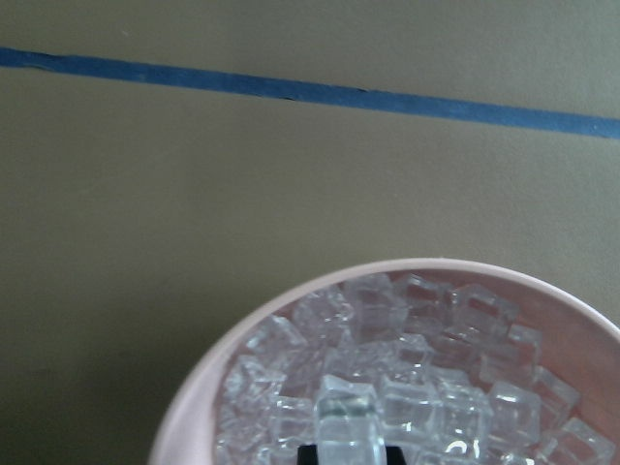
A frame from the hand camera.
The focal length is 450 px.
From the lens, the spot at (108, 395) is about 26 centimetres away.
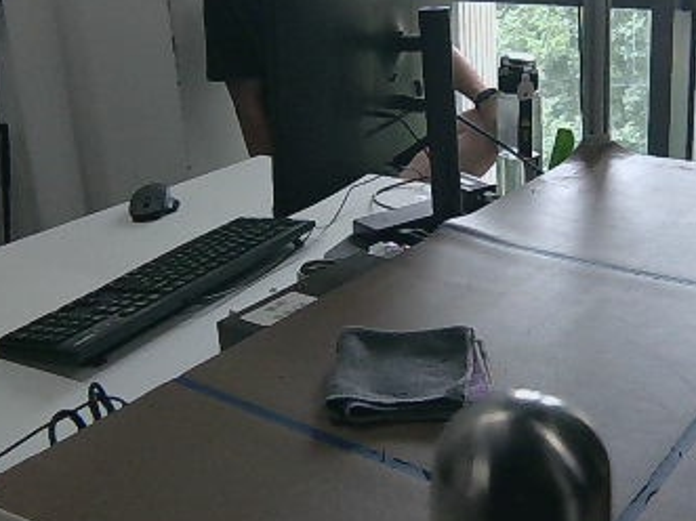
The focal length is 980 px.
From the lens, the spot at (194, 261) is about 131 centimetres away.
